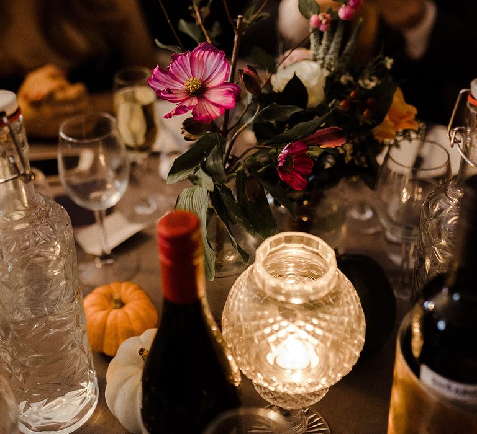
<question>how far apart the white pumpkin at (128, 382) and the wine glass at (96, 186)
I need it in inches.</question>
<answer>roughly 11.5 inches</answer>
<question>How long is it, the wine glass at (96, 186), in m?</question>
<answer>Roughly 0.187 metres at its longest.</answer>
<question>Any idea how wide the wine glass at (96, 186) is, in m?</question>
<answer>About 0.069 metres across.</answer>
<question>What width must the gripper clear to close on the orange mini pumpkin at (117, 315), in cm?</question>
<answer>It measures about 7.0 centimetres.</answer>
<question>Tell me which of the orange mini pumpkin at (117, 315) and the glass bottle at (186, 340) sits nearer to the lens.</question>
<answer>The glass bottle, I think.</answer>
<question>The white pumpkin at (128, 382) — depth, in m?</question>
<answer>Close to 0.712 metres.</answer>
